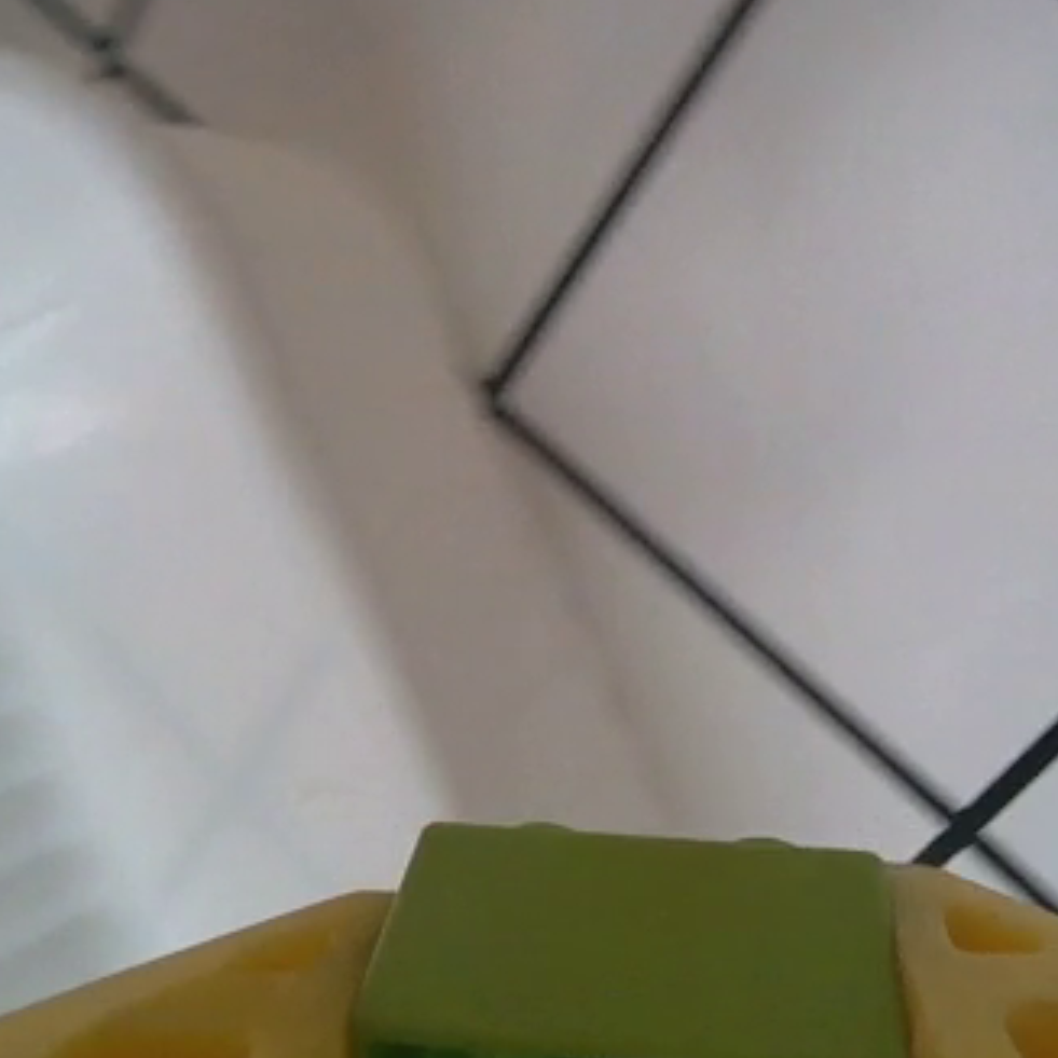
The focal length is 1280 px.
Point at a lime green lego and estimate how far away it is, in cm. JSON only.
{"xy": [639, 1040], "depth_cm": 7.3}
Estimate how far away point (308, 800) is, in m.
0.247
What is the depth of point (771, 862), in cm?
8.3
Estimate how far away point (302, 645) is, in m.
0.240
